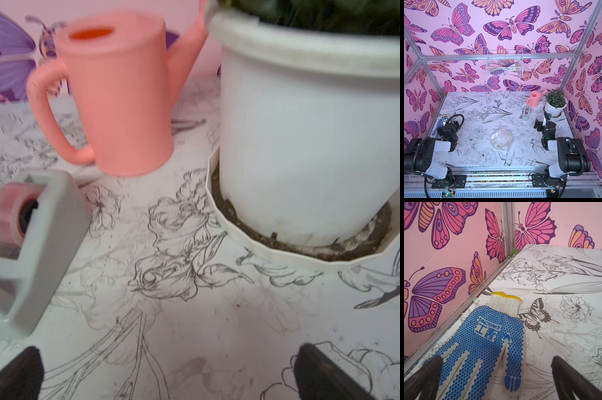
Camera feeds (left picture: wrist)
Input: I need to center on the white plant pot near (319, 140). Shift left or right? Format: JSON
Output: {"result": "right"}
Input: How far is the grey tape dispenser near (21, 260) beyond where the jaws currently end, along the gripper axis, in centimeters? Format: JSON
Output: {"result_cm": 8.4}
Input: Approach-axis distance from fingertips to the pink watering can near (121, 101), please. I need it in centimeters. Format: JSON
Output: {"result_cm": 17.9}
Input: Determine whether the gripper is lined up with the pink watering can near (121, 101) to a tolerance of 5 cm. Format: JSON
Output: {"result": false}
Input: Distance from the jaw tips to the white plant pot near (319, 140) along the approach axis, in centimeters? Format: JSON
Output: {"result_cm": 7.5}
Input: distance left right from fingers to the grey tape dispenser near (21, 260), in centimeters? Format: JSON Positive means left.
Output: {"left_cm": 10.3}
